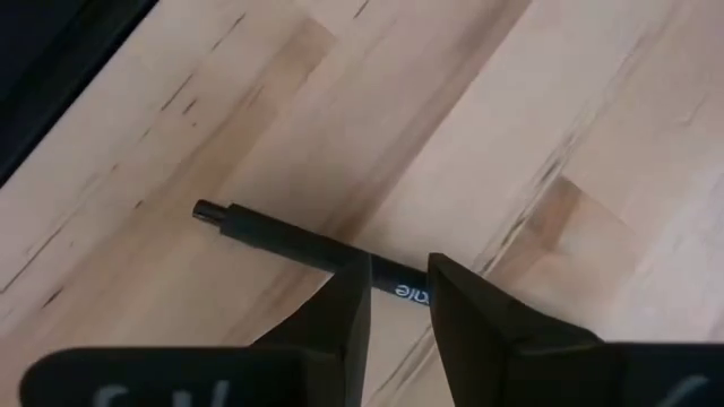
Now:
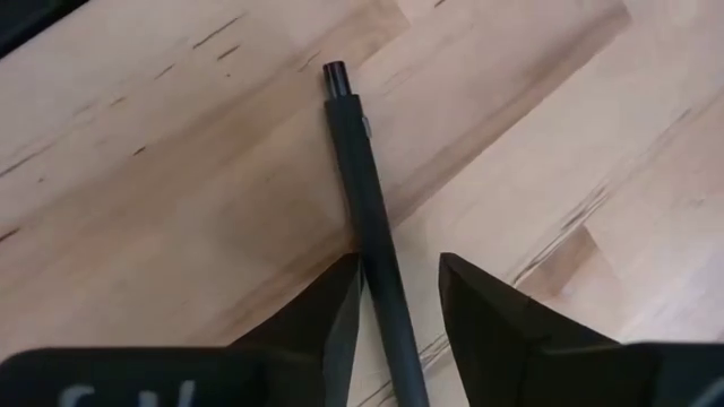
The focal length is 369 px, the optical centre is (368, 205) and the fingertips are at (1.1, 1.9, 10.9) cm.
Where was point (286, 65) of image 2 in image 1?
[239, 102]
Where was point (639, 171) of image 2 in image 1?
[608, 106]
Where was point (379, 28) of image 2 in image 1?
[311, 50]
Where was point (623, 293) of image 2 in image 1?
[627, 233]
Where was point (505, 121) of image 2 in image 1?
[450, 97]
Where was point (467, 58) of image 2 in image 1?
[397, 51]
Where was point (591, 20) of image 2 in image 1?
out of view
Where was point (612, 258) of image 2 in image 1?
[603, 200]
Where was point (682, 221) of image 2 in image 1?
[672, 145]
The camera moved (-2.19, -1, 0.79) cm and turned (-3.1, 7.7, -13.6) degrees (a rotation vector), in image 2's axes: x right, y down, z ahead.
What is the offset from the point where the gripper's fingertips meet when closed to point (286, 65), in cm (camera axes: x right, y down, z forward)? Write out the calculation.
Same point in image 1: (239, 102)
Lens distortion: small
Without the rotation = (239, 102) rotated by (3.1, -7.7, 13.6) degrees = (211, 38)
Shift in x = 211 - 286 = -75 px
Pixels from centre = 211 - 368 = -157 px
Depth = (focal length · move right - pixels from centre · move ahead) / shift = (369 · (-2.19) - (-157) · 0.79) / (-75) = (-808.11 - (-124.03)) / (-75) = -684.08 / (-75) = 9.1 cm
Right of the camera = (x - centre x) · depth / focal length = (286 - 368) · 9.1 / 369 = -2.0 cm
Down from the camera = (y - centre y) · depth / focal length = (65 - 205) · 9.1 / 369 = -3.5 cm
From the fingertips = (right, down, depth) - fingertips = (-2.0, -3.5, 9.1) - (1.1, 1.9, 10.9) = (-3.1, -5.4, -1.8) cm
Would the fingertips close on that exact spot? no
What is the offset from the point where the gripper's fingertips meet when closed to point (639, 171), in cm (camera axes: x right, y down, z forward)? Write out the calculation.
Same point in image 1: (608, 106)
Lens distortion: small
Without the rotation = (608, 106) rotated by (3.1, -7.7, 13.6) degrees = (562, 143)
Shift in x = 562 - 639 = -77 px
Pixels from centre = 562 - 368 = 194 px
Depth = (focal length · move right - pixels from centre · move ahead) / shift = (369 · (-2.19) - 194 · 0.79) / (-77) = (-808.11 - 153.26) / (-77) = -961.37 / (-77) = 12.5 cm
Right of the camera = (x - centre x) · depth / focal length = (639 - 368) · 12.5 / 369 = 9.2 cm
Down from the camera = (y - centre y) · depth / focal length = (171 - 205) · 12.5 / 369 = -1.2 cm
From the fingertips = (right, down, depth) - fingertips = (9.2, -1.2, 12.5) - (1.1, 1.9, 10.9) = (8.1, -3.1, 1.6) cm
Would the fingertips close on that exact spot? no
